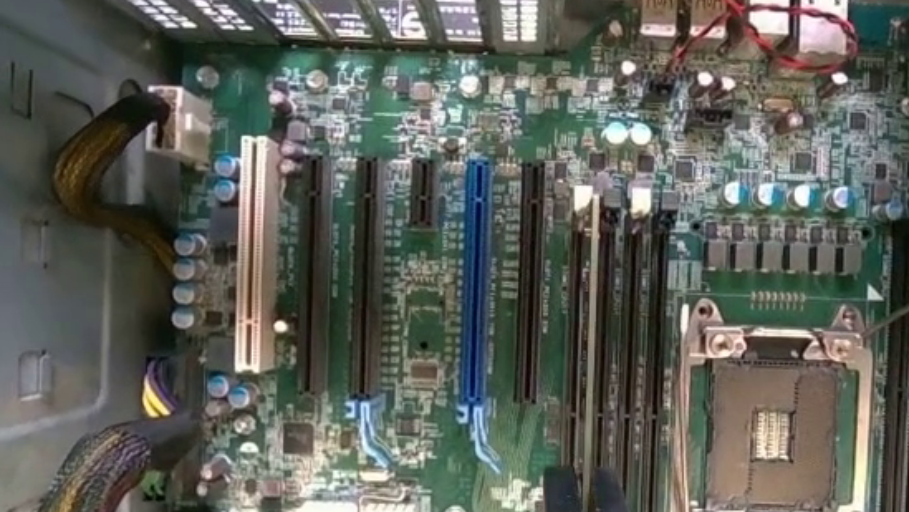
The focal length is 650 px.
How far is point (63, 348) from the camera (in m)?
0.198
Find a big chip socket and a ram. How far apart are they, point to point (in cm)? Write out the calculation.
Big chip socket: pixel (772, 429), depth ≈ 24.9 cm
Ram: pixel (593, 312), depth ≈ 24.6 cm
Offset in the image plane ≈ 8.3 cm
Depth offset = 24.9 - 24.6 = 0.3 cm
Total distance = √(offset in the image plane² + depth offset²) = √(8.3² + 0.3²) = 8.3 cm
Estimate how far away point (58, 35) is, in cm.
19.2
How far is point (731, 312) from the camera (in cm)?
24.9
